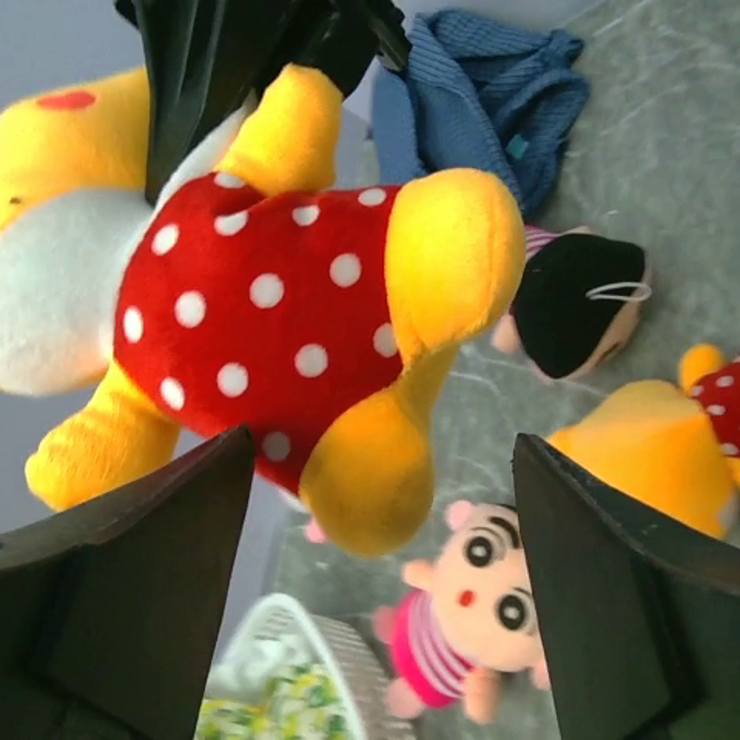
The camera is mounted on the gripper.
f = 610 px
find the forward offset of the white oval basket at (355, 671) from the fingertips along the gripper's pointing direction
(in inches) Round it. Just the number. 2
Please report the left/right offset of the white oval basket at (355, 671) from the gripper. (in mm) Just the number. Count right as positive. -38
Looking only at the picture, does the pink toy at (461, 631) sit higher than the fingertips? no
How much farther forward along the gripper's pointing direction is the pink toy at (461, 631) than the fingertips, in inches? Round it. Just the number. 2
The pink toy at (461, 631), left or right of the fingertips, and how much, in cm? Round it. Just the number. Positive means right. +4
